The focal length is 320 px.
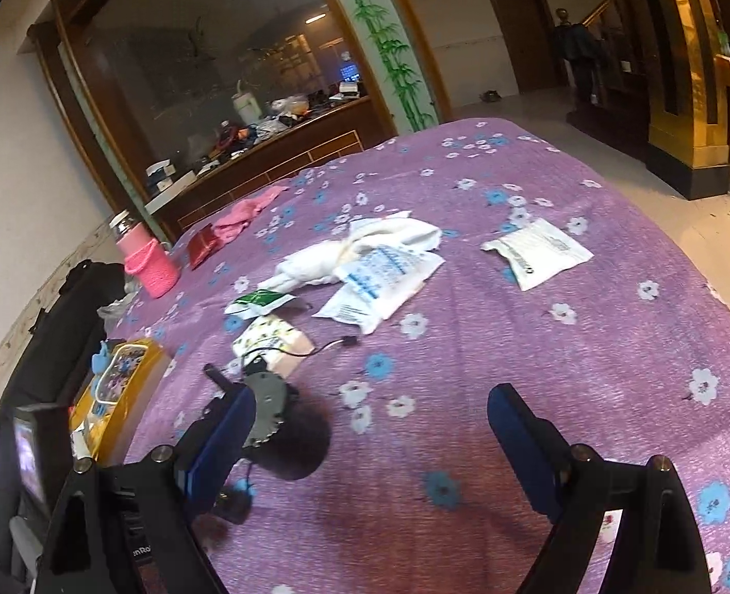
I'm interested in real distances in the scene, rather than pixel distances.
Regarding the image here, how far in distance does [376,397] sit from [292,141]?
3.898 ft

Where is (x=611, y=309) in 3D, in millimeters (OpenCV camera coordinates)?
(173, 9, 174)

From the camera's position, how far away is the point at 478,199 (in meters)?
0.33

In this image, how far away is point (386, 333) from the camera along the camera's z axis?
250mm

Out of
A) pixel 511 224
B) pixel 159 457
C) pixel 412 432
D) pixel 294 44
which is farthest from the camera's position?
pixel 294 44

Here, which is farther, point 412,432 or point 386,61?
point 386,61

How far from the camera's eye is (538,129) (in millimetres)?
2302

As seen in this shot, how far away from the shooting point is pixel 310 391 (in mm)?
232

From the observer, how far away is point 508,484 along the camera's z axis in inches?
5.14

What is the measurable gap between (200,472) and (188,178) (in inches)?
64.37

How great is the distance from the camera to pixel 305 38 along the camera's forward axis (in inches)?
39.41

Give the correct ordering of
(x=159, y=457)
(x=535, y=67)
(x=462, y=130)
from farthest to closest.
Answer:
(x=535, y=67) → (x=462, y=130) → (x=159, y=457)

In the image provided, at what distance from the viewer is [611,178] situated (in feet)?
4.71

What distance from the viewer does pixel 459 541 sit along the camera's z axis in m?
0.12

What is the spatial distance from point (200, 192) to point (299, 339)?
1346 millimetres

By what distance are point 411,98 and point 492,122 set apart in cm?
77.8

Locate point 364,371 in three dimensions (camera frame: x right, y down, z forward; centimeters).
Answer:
(0.0, 5.5, 22.9)

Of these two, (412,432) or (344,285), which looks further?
(344,285)

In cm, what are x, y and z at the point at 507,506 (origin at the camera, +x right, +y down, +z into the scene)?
(7.1, 10.5, 12.2)

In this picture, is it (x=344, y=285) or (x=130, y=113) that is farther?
(x=130, y=113)

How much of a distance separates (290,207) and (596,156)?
2287 millimetres

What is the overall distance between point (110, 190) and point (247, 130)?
3.047 feet

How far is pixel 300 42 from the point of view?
1011 mm
